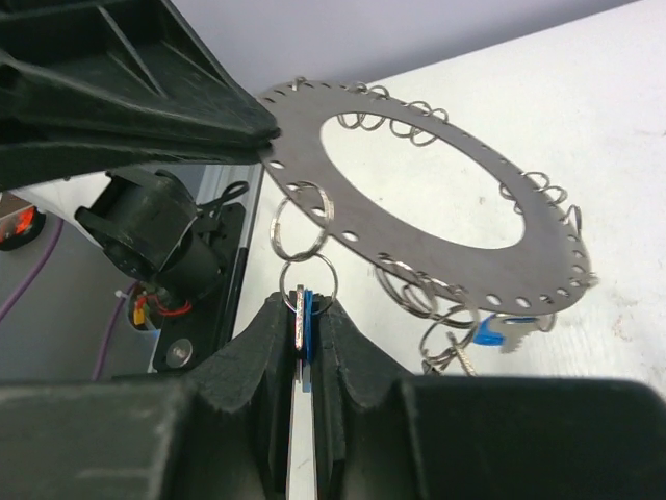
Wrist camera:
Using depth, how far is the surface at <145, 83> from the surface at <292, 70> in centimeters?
48.9
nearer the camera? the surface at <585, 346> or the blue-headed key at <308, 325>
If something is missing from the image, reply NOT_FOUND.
blue-headed key at <308, 325>
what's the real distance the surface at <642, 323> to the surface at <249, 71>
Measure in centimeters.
52.8
